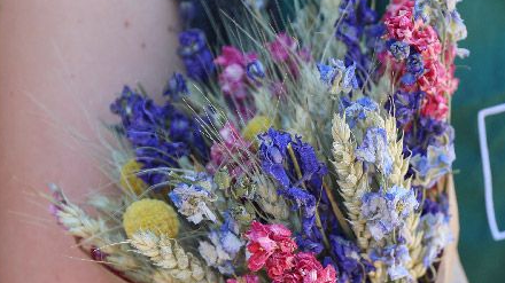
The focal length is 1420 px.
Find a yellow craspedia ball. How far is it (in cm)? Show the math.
Pixel: (150, 218)
Opposite edges: (123, 214), (178, 221)
Apparent size = √((178 − 123)² + (221 − 214)²) = 55 px
Actual size ≈ 2.8 cm
Depth = focal length × actual size ÷ apparent size = 1420 × 2.8 ÷ 55 = 72.3 cm
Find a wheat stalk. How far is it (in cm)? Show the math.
Pixel: (349, 178)
Opposite edges: (338, 115), (364, 250)
Apparent size = √((364 − 338)² + (250 − 115)²) = 137 px
Actual size ≈ 6.8 cm
Depth = focal length × actual size ÷ apparent size = 1420 × 6.8 ÷ 137 = 70.5 cm
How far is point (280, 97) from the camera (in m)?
0.756
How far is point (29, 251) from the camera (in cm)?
84.6
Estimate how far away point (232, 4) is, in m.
0.896
